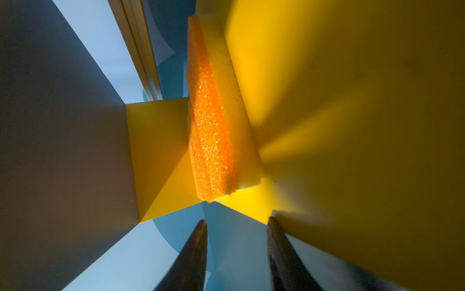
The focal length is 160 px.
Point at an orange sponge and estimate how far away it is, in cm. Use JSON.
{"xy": [223, 152], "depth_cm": 9.5}
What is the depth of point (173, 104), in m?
0.326
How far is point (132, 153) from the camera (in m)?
0.286
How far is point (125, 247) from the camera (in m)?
0.582
